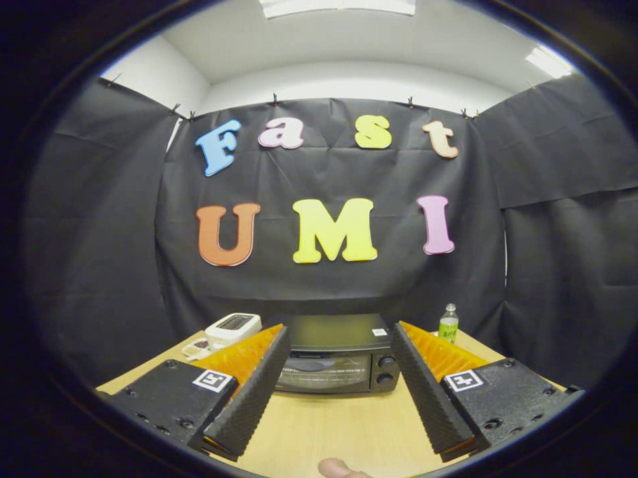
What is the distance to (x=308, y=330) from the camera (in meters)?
0.472

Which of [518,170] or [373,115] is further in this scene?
[373,115]

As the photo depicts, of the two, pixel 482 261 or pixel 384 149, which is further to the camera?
pixel 384 149

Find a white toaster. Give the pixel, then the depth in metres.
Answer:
[233,327], 0.556 metres

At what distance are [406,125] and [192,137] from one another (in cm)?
136.2

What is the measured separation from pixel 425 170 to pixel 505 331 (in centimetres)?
106.1

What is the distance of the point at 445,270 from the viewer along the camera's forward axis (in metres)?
0.846

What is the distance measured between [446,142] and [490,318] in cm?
117.0

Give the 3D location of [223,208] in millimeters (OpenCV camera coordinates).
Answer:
(-454, -169, 954)

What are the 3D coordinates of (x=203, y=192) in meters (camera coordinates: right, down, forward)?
(-0.594, -0.273, 0.981)

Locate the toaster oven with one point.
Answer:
[337,359]

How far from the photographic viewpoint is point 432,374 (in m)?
0.068

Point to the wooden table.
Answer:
[337,425]

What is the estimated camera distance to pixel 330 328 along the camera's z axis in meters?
0.485

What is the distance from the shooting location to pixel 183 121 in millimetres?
1109

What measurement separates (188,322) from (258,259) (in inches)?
20.68

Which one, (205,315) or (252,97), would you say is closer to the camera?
(205,315)

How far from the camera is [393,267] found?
0.853 meters

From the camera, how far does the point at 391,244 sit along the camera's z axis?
888mm

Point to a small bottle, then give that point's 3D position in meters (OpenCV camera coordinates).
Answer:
(448, 324), at (0.364, 0.280, 0.496)

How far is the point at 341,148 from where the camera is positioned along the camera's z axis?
3.392ft
